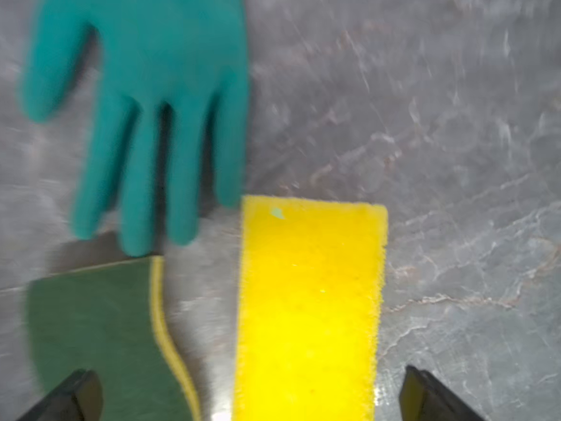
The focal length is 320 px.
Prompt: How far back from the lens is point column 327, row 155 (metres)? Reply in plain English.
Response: The camera depth at point column 327, row 155 is 0.17 meters.

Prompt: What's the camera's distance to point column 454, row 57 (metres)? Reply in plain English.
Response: From the look of it, point column 454, row 57 is 0.18 meters from the camera.

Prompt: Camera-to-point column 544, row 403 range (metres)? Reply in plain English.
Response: Point column 544, row 403 lies at roughly 0.18 meters from the camera.

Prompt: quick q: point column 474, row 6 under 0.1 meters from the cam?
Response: no

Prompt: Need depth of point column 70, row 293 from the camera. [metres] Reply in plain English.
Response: Point column 70, row 293 sits 0.15 meters from the camera.

